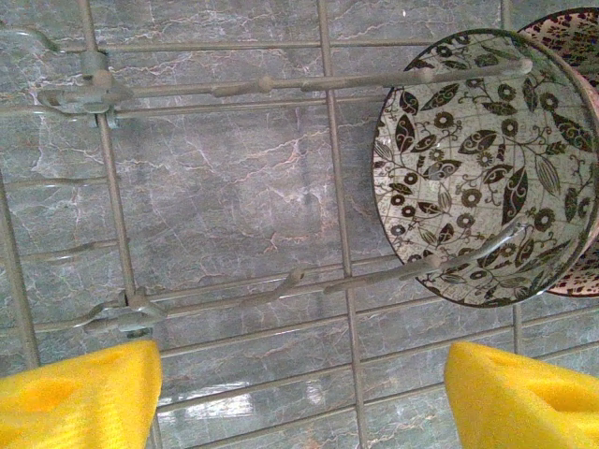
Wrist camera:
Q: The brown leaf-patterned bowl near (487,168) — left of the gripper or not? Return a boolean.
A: false
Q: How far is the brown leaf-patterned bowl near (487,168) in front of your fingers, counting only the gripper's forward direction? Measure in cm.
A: Approximately 12.2 centimeters.
